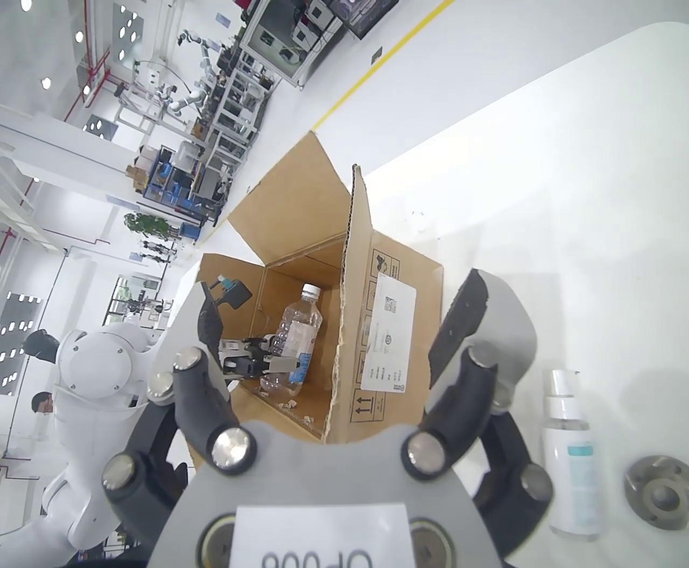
Estimate how far from the lens pixel 514,232 is. -> 31.6 centimeters
Of the two, pixel 238,125 and pixel 524,433, which one is farther back? -> pixel 238,125
Distance of pixel 176,258 from the lens? -> 680.7 centimeters
Give me the direct distance from pixel 319,516 to pixel 238,125. -> 595.9 centimeters
what is the distance from camera to pixel 111,222 minus the distance to pixel 406,186 -> 589.6 centimeters
